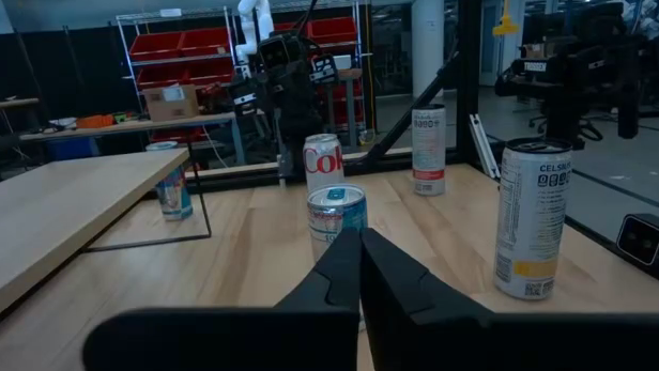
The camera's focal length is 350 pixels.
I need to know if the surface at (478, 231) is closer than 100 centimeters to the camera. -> Yes
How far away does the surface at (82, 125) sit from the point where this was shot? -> 273.0 centimeters
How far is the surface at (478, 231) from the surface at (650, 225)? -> 18.5 centimeters
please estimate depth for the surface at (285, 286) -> 41.1 centimeters
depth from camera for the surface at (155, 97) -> 264.1 centimeters
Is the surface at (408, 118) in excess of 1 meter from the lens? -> No
